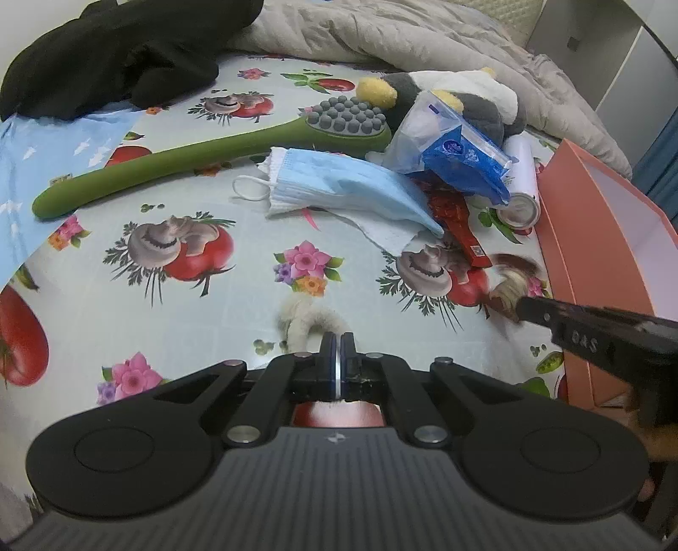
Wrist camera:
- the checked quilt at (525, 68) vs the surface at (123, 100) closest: checked quilt not visible
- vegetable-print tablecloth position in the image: (178, 322)
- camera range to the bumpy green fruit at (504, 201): bumpy green fruit not found
